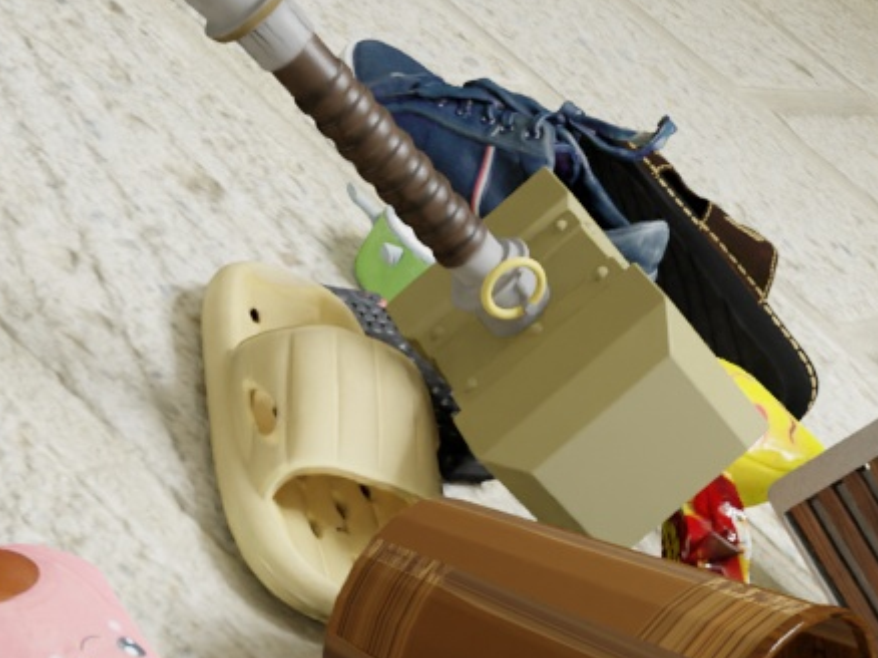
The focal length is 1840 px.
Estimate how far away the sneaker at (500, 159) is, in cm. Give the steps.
Edges: (353, 49), (670, 136)
True size across the view ≈ 21.0 cm
Size in the image = √((670 − 353)² + (136 − 49)²) = 329 px
Depth = focal length × true size / size in the image = 1840 × 21.0 / 329 = 117.4 cm
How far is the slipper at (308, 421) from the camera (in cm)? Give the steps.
Edges: (274, 267), (319, 621)
True size across the view ≈ 16.2 cm
Size in the image = √((319 − 274)² + (621 − 267)²) = 357 px
Depth = focal length × true size / size in the image = 1840 × 16.2 / 357 = 83.5 cm
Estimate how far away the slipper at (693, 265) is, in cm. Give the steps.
Edges: (590, 141), (808, 413)
True size across the view ≈ 23.1 cm
Size in the image = √((808 − 590)² + (413 − 141)²) = 349 px
Depth = focal length × true size / size in the image = 1840 × 23.1 / 349 = 121.8 cm
